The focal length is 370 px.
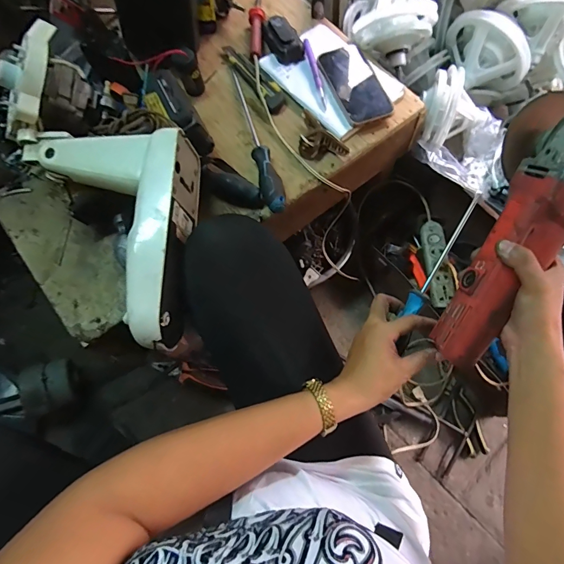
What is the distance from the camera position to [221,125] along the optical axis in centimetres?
63.3

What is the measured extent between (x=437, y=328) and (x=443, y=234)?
41.5cm

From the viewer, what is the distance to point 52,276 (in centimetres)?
55.9

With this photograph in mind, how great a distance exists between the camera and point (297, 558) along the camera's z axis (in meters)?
0.234

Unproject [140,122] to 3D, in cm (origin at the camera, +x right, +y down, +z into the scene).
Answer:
(-18.0, -20.7, 50.6)

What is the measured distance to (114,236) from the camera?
0.567m

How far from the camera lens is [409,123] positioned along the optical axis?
2.012 feet

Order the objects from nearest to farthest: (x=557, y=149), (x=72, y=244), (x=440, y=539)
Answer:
(x=557, y=149) → (x=72, y=244) → (x=440, y=539)

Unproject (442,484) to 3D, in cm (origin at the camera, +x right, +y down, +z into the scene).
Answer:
(32.0, 40.0, 71.6)

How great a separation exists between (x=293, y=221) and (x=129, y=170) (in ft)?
0.840

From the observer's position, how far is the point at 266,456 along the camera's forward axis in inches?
14.05

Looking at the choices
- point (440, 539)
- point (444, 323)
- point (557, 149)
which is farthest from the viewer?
point (440, 539)

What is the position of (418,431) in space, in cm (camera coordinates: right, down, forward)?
(28.1, 30.4, 74.0)

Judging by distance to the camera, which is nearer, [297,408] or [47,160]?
[297,408]

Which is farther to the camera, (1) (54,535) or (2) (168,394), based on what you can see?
(2) (168,394)

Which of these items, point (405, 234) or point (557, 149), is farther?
point (405, 234)

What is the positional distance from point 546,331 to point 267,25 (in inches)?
25.88

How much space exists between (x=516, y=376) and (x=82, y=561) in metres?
0.374

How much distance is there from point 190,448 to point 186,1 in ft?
2.047

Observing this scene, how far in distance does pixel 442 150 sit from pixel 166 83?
47.6 centimetres

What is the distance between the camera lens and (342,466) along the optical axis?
1.434ft

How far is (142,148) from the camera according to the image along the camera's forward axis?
462mm

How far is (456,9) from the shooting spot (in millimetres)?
687
